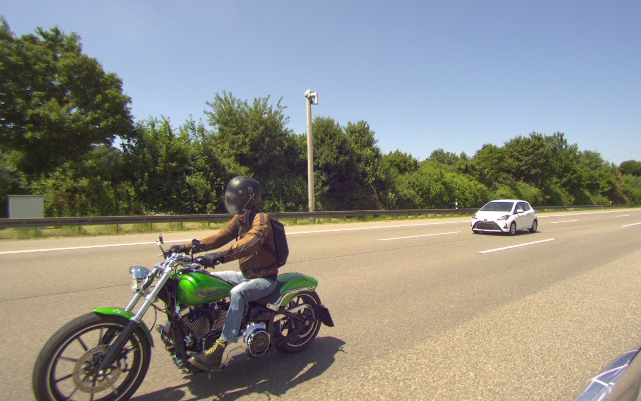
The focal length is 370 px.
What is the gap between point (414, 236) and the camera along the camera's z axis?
1468cm

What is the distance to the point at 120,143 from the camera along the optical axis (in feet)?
76.0

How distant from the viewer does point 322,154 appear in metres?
30.5

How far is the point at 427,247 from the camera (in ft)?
36.9

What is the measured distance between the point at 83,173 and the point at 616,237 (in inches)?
997

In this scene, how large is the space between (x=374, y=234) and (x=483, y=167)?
39.9 m

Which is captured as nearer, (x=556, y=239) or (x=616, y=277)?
(x=616, y=277)

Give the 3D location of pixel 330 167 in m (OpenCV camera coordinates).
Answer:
(0.84, -2.61, 30.05)

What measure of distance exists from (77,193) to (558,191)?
7173 centimetres

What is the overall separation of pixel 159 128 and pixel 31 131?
6.56 m

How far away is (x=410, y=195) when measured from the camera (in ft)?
121

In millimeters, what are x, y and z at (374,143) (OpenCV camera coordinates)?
(5433, -5450, 36897)

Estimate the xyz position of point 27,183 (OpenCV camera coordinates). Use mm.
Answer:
(-15113, -822, 18393)

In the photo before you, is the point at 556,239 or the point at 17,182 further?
the point at 17,182

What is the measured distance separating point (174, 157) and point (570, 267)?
2126 centimetres

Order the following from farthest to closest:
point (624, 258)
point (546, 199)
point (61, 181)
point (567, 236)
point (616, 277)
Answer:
point (546, 199) > point (61, 181) > point (567, 236) > point (624, 258) > point (616, 277)

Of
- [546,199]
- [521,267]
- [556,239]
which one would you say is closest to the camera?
[521,267]

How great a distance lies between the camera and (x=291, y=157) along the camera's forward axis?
29.9 m

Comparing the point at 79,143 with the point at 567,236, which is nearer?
the point at 567,236

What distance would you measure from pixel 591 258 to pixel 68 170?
73.5 ft

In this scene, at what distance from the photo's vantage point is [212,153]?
24.4 meters

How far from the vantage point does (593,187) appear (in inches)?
3171

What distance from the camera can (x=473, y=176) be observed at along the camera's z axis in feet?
161
